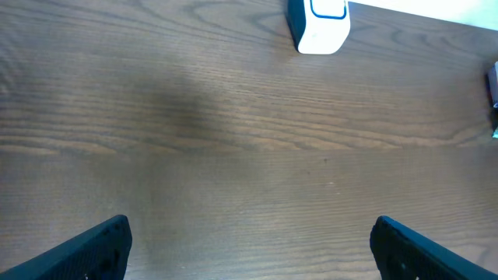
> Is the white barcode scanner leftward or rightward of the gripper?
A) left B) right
B
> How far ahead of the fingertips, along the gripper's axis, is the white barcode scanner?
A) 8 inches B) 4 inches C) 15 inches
C
